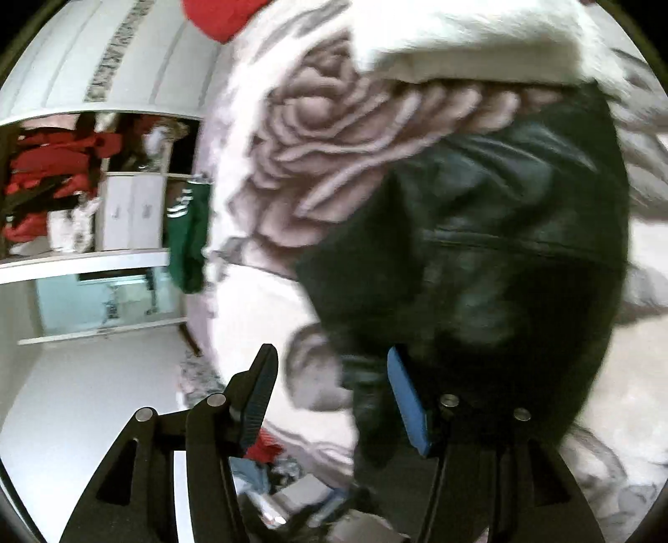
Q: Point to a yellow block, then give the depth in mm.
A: Not found
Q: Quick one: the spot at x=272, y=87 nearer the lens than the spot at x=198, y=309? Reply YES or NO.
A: YES
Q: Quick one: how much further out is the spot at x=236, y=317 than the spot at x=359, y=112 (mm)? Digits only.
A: 279
